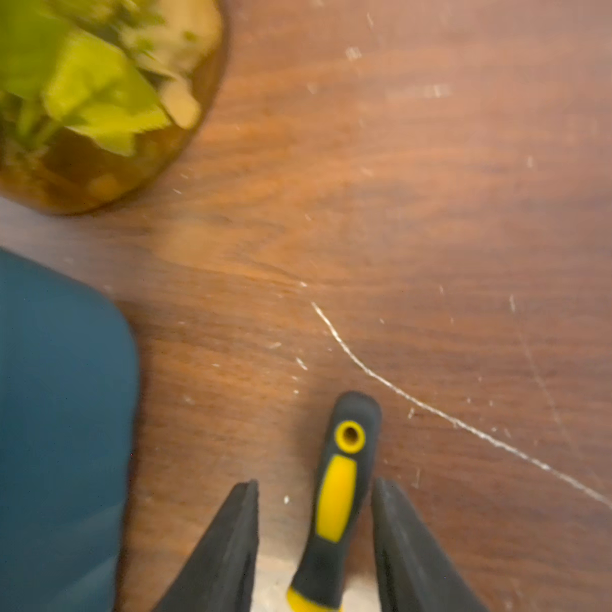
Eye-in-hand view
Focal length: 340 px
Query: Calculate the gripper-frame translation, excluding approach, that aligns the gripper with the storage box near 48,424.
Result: Slide 6.7 cm to the left and 2.0 cm up.
